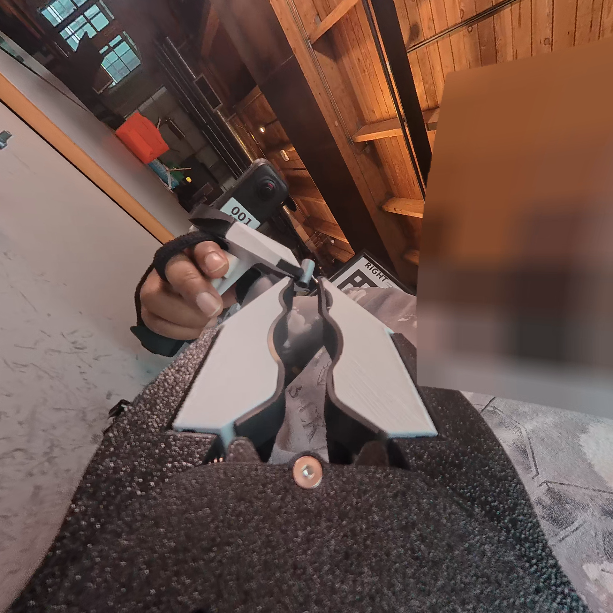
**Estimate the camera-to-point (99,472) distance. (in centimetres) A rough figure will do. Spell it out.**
Five centimetres.

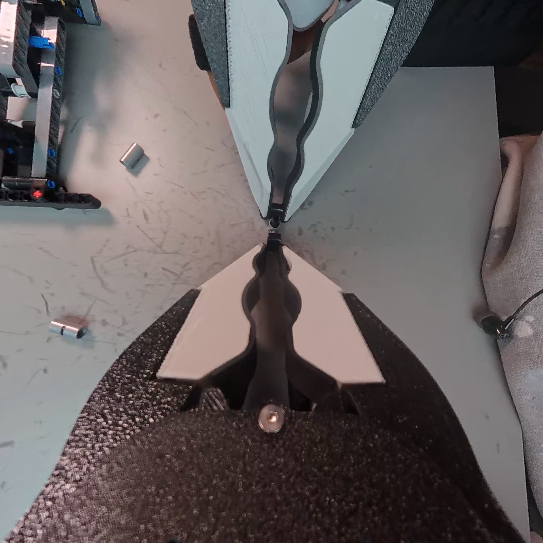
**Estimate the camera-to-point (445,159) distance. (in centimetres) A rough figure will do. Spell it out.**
Eighteen centimetres.

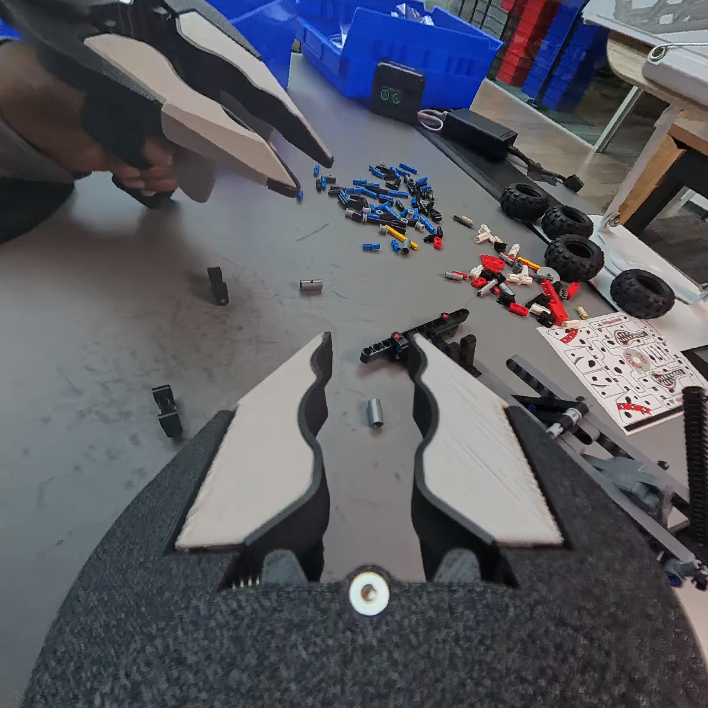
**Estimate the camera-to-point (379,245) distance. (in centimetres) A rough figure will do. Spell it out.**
Thirty-two centimetres.

